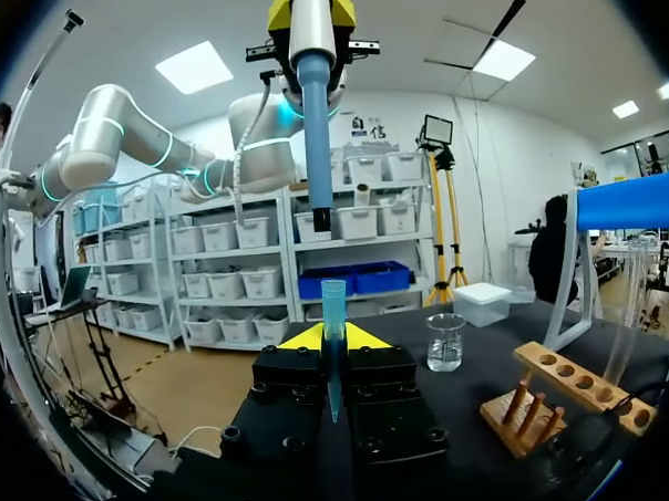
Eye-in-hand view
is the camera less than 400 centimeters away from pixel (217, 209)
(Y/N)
Y
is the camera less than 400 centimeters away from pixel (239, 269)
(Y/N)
Y
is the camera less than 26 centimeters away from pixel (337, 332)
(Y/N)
Y
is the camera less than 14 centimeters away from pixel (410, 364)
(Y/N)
Y
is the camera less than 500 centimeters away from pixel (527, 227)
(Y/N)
Y
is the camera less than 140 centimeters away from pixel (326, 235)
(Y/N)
N
